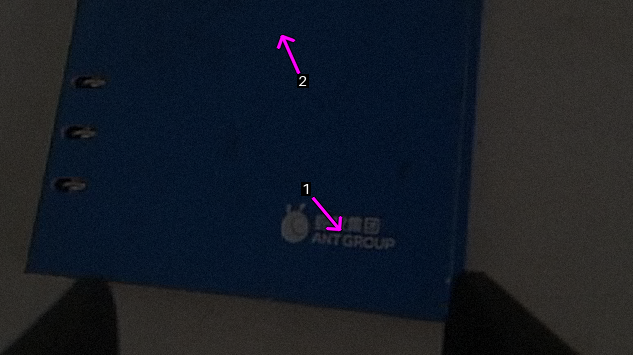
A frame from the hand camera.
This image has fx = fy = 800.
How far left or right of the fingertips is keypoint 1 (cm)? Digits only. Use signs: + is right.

+1.9

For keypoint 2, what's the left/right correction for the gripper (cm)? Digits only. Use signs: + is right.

+0.3

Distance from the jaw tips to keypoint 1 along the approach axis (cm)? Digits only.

10.7

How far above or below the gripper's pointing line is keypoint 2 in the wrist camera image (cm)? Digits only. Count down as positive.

-0.5

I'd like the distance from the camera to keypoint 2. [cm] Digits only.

26.3

